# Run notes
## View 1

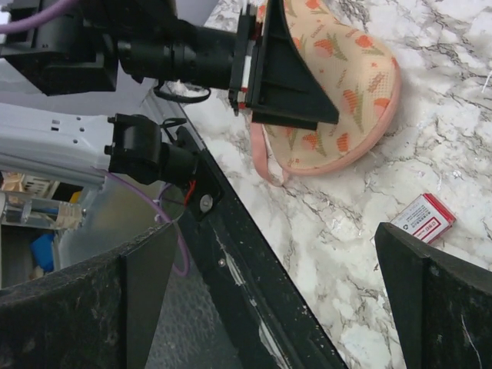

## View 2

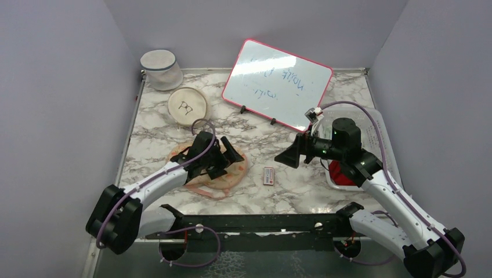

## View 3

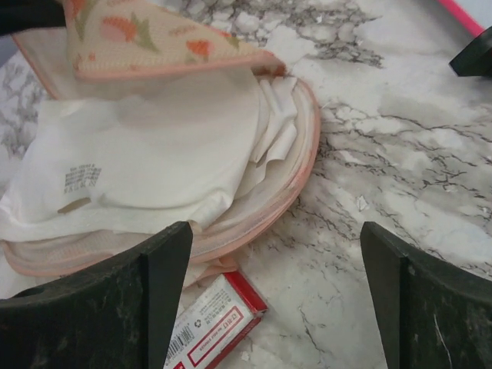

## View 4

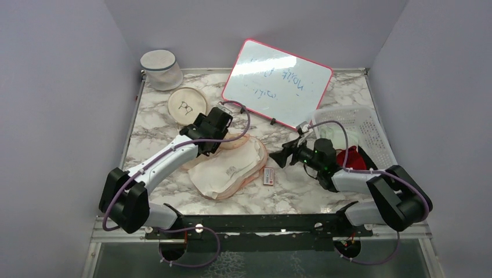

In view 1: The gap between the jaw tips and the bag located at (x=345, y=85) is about 10.1 inches.
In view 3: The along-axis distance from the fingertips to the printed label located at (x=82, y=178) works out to 3.4 inches.
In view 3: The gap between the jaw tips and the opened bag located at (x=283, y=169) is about 3.4 inches.
